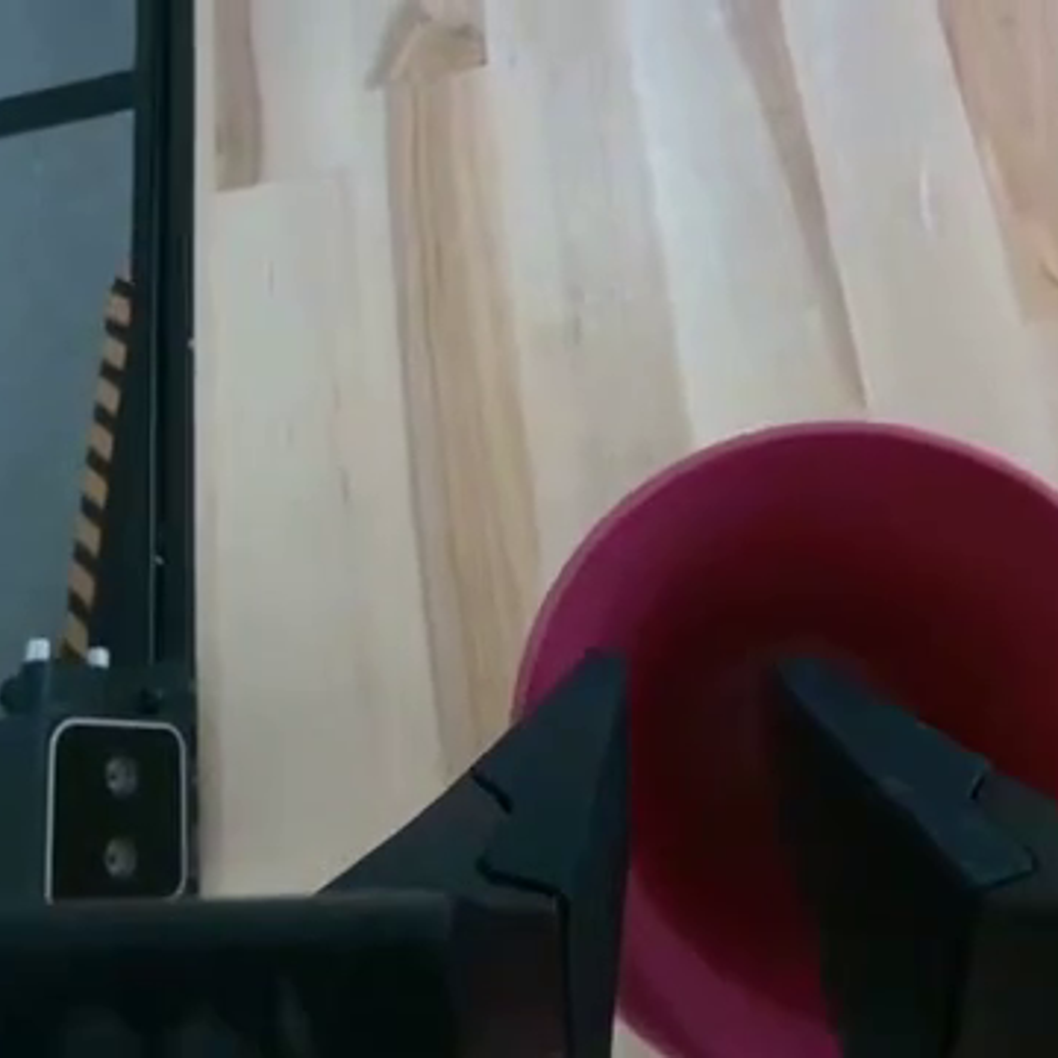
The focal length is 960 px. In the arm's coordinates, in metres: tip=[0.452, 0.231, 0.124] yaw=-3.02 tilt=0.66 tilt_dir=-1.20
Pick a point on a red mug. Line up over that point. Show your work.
Red mug: pixel (850, 542)
Spot straight below the gripper: (772, 748)
Gap right in the picture ≈ 0.017 m
Gap up in the picture ≈ 0.023 m
Picture right, in the arm's axes = (cos(yaw), sin(yaw)) = (cos(-3.02), sin(-3.02)) = (-0.993, -0.121)
Picture up, in the arm's axes = (-sin(yaw), cos(yaw)) = (0.121, -0.993)
Move = gap right × picture right + gap up × picture up = 0.017 × (-0.993, -0.121) + 0.023 × (0.121, -0.993) = (-0.014, -0.025) m
New position = tip + move = (0.452, 0.231) + (-0.014, -0.025) = (0.438, 0.206) m
Distance to move = √((-0.014)² + (-0.025)²) = 0.029 m
Already lined up (within 0.02 m)? 0.029 ≥ 0.02, so no
